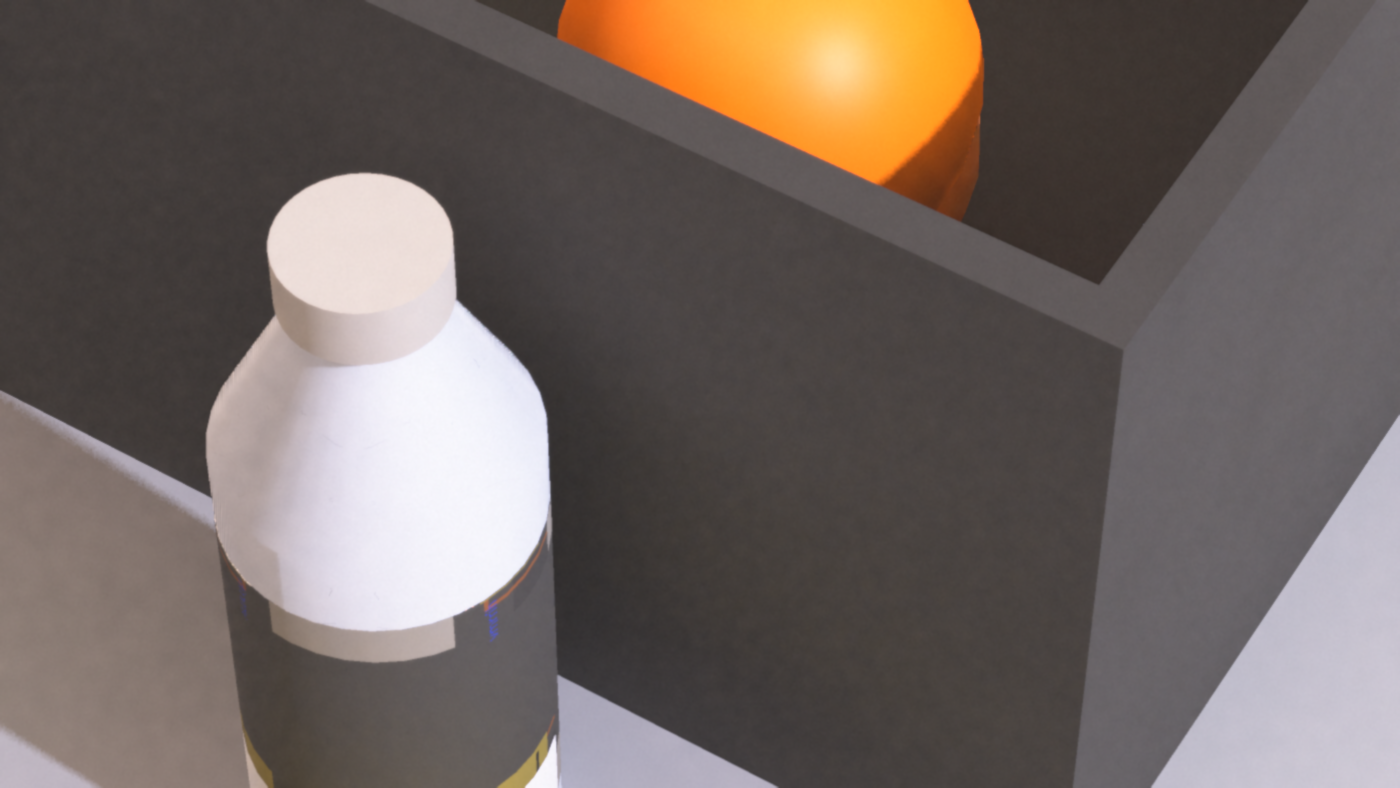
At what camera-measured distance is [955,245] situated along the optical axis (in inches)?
28.83

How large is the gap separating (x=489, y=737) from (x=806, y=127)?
0.121m

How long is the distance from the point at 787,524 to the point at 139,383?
0.518 feet

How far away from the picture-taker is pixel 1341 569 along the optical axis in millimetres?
904

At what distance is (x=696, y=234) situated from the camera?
2.495 ft

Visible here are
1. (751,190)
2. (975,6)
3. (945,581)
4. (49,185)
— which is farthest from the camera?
(975,6)

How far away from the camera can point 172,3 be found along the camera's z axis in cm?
79.9

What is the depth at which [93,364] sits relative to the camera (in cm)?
90.3

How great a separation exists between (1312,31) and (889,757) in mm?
164

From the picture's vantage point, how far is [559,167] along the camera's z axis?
0.769 meters

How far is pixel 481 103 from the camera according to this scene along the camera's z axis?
768mm

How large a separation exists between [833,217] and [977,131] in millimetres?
180

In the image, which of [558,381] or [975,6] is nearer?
[558,381]

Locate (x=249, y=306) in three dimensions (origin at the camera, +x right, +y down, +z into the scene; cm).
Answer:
(-8.4, -1.6, 85.5)

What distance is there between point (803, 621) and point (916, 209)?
11.4 cm

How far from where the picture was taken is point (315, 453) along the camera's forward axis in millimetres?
752

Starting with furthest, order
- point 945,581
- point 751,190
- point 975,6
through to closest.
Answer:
point 975,6 > point 945,581 > point 751,190

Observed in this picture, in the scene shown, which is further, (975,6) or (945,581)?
(975,6)

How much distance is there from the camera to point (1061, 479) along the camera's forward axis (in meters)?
0.752

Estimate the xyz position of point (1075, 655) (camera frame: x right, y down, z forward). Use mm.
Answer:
(65, 45, 785)

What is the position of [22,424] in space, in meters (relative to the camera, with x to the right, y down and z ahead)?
(-0.137, 0.006, 0.926)
